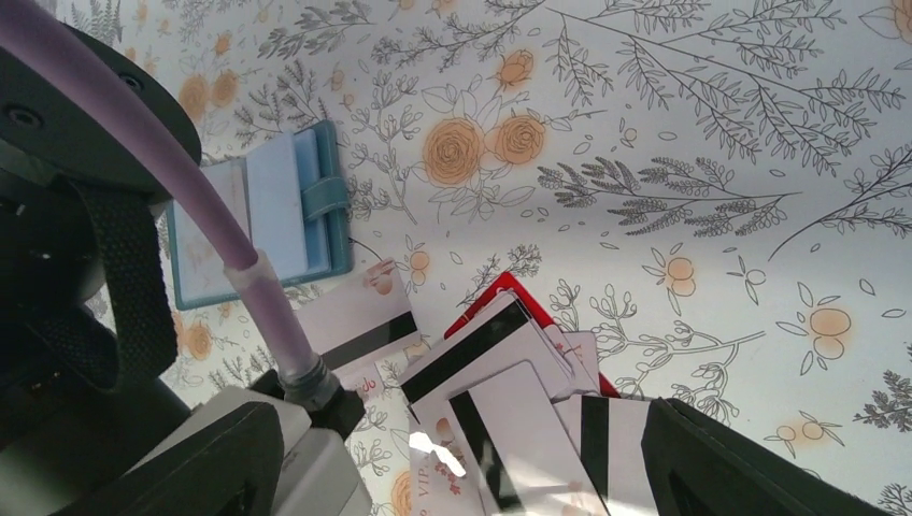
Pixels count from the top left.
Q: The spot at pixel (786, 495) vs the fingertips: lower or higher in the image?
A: lower
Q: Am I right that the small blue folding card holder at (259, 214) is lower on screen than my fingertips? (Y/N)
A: N
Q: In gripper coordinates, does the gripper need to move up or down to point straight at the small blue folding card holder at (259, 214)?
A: down
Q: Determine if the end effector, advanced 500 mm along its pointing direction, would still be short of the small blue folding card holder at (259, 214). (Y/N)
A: N
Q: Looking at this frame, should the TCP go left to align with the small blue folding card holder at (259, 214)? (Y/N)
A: Y
